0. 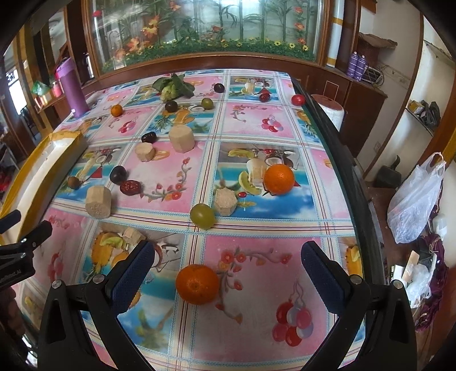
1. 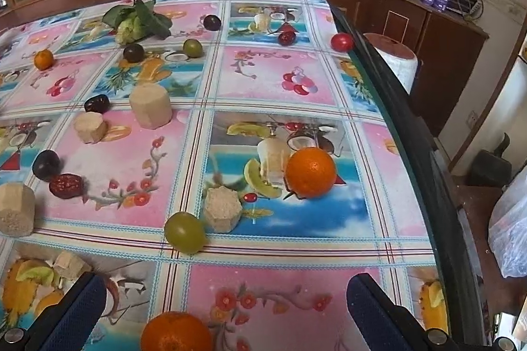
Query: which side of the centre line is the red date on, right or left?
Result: left
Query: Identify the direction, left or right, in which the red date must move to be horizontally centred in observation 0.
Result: right
